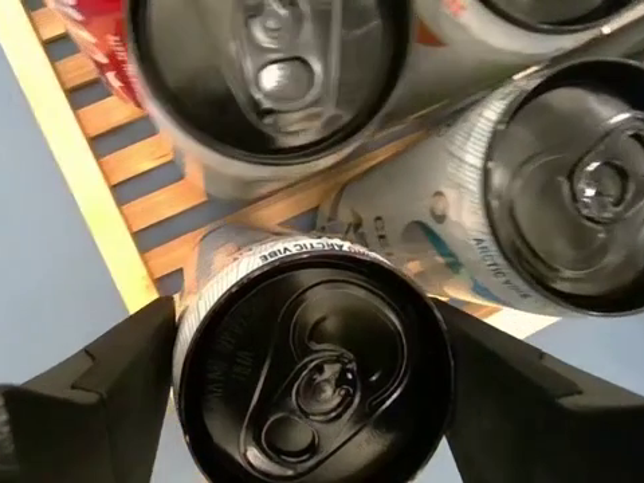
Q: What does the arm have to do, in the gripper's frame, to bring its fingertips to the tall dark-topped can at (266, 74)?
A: 1.0 centimetres to the left / 5.7 centimetres up / 0.6 centimetres back
